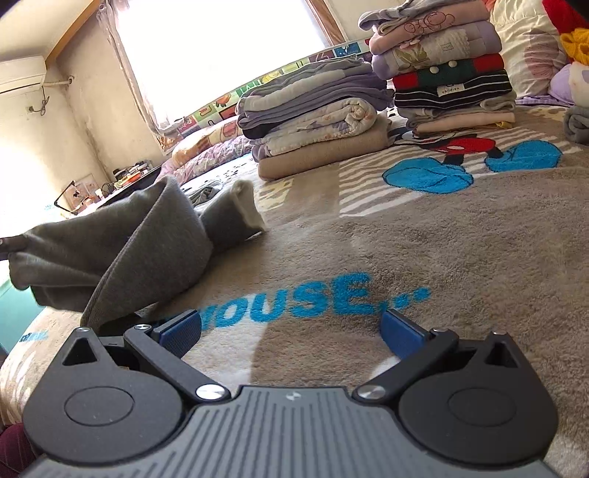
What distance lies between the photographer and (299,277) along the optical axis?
0.200 meters

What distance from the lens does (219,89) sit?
1668mm

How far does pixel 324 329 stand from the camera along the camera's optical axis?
147 millimetres

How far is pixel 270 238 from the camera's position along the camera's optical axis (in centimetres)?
28.4

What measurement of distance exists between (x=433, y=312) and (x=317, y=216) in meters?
0.180

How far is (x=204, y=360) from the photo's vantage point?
0.165 metres

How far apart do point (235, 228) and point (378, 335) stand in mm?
195

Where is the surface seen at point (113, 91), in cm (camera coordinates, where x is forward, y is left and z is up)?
(163.1, 145.7, 129.4)

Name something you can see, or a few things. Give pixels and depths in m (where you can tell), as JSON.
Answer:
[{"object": "sweater", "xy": [122, 243]}, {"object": "blanket", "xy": [460, 257], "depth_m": 0.140}]

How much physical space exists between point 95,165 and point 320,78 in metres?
2.455

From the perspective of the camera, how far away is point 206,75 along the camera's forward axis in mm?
1628

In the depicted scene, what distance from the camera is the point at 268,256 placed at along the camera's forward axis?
0.249 meters

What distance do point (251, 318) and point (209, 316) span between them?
0.143 ft

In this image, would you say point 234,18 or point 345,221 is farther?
point 234,18

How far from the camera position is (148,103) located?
1546 millimetres

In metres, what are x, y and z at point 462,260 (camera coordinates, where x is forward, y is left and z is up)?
(0.138, -0.100, -0.007)

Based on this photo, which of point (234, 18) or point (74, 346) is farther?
point (234, 18)

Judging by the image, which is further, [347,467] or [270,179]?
[270,179]
